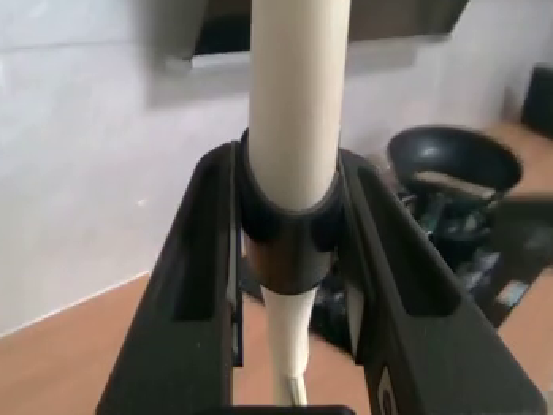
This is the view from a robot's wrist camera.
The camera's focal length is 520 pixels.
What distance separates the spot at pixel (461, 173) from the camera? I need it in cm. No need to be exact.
Somewhere near 116 cm.
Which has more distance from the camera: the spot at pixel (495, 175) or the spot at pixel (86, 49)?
My answer is the spot at pixel (495, 175).
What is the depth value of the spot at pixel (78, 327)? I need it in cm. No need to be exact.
Around 77 cm.
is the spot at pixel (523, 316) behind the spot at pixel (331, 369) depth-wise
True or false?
True.
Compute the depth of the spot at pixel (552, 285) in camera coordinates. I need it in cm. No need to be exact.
91 cm.
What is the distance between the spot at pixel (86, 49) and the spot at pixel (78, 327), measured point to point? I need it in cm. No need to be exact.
My estimate is 41 cm.
